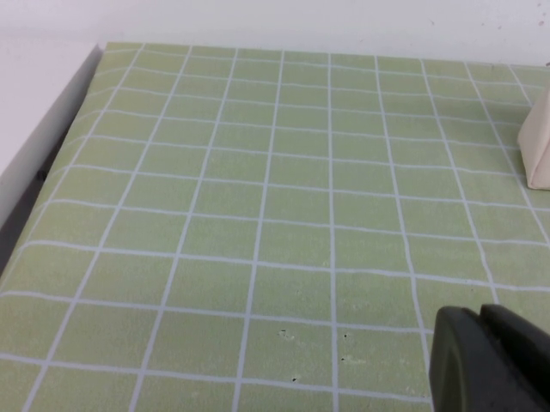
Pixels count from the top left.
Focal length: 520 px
Between the spot at pixel (539, 39) and the white ledge at (33, 121), the lens is nearest to the white ledge at (33, 121).
From the lens, the spot at pixel (262, 101) is about 573mm away.
Going straight from the spot at pixel (64, 105) to the spot at pixel (539, 39) covers 576mm.
Looking through the camera, the spot at pixel (526, 186) is about 477mm away.
